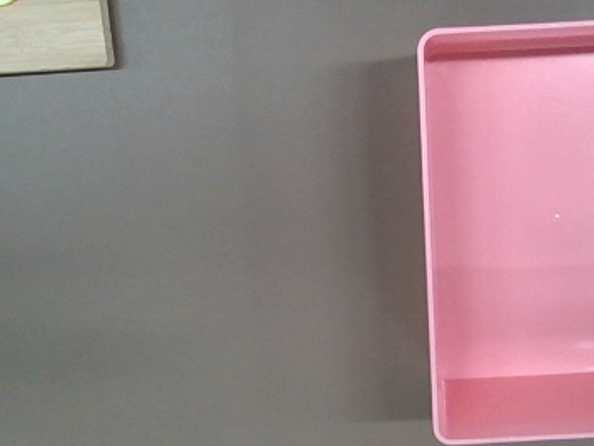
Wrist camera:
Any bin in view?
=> yes
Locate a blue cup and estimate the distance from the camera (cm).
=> not in frame
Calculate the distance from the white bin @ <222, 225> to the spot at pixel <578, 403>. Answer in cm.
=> no white bin visible
